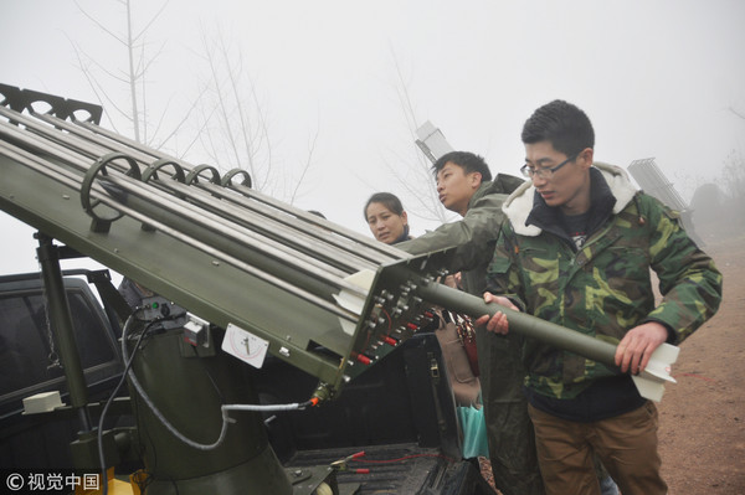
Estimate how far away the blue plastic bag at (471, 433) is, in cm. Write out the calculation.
Edge pixels: (470, 406), (476, 457)
True span ~ 34.5 cm
Span in the image = sqrt((476 - 470)**2 + (457 - 406)**2) = 51 px
Focal length ~ 470 px
Depth = focal length * true span / span in the image = 470 * 34.5 / 51 = 317.9 cm
